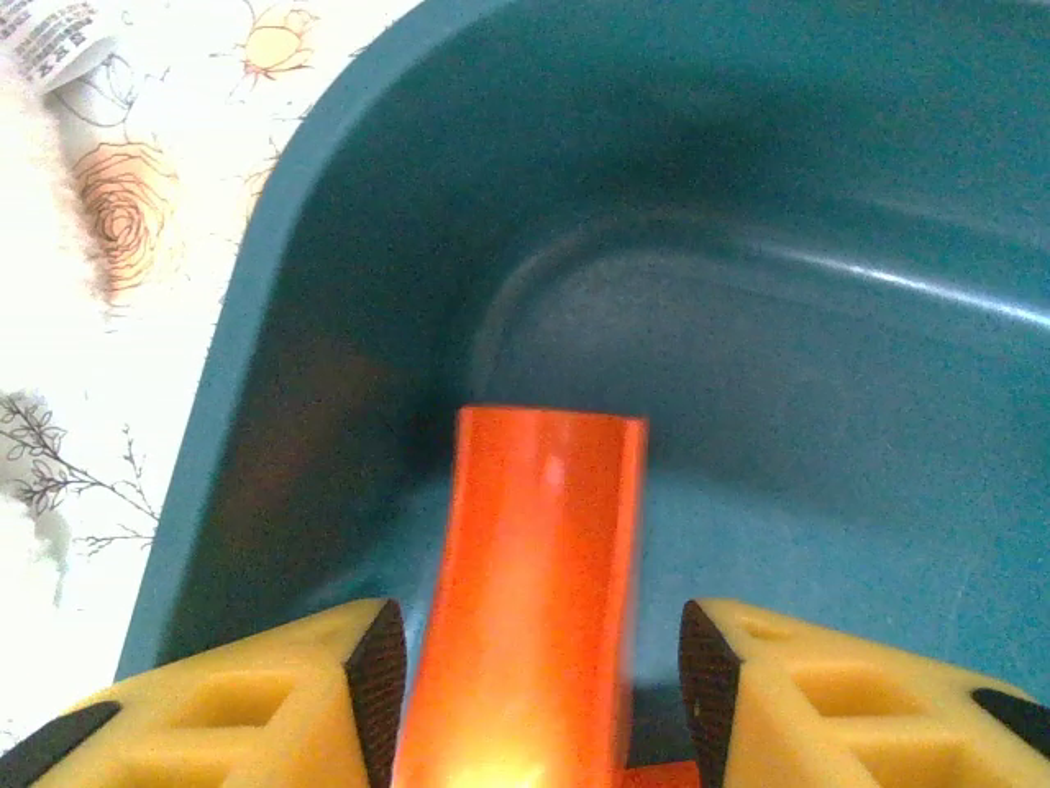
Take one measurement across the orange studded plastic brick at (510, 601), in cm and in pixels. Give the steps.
True size: about 3.3 cm
Opposite edges: (435, 595), (626, 612)
Size in pixels = sqrt((626 - 435)^2 + (612 - 595)^2) = 192 px
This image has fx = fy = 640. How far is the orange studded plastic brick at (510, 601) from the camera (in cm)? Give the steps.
Depth = focal length * true size / size in pixels = 640 * 3.3 / 192 = 11.0 cm
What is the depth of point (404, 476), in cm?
11.7
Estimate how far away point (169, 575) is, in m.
0.070
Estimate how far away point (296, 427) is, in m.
0.082
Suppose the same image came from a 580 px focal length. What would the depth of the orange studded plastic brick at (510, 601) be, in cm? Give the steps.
Depth = focal length * true size / size in pixels = 580 * 3.3 / 192 = 10.0 cm
